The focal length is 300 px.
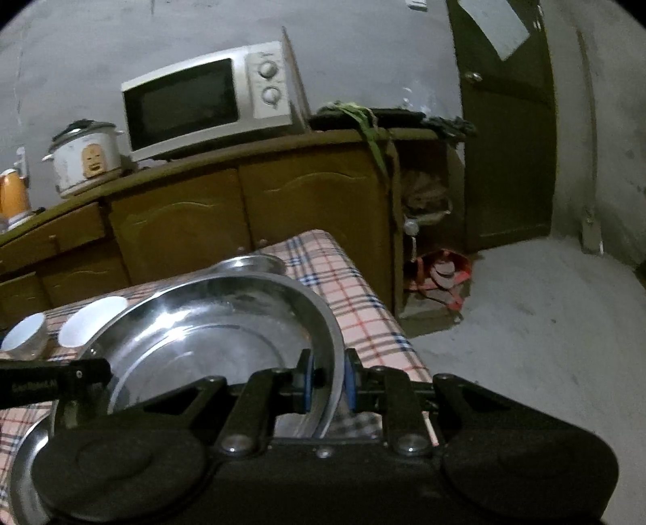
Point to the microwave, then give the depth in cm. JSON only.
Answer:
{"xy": [206, 101], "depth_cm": 64.2}

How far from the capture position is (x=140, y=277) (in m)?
0.744

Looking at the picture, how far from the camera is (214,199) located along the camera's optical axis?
2.285 ft

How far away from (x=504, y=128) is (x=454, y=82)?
1.372 ft

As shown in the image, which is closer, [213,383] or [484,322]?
[213,383]

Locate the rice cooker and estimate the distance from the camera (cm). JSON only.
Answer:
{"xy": [87, 158], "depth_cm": 69.1}

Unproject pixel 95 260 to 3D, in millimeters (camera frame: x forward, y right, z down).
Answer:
(697, -673, -68)

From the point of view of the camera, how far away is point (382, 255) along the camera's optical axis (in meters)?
0.852

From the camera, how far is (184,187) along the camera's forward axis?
26.27 inches

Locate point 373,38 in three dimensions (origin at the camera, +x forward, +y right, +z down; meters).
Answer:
(0.947, 0.205, -1.031)

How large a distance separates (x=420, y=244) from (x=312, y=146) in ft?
1.806

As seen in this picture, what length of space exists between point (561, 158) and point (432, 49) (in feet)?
3.875

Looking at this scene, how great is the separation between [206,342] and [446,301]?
97.7cm

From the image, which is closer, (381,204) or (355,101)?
(381,204)

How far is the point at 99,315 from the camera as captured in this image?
44.7 centimetres

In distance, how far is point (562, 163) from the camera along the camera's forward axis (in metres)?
1.414

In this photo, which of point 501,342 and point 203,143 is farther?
point 501,342

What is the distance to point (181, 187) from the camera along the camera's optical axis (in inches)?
26.18

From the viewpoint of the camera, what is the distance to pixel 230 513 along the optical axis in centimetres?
3.6
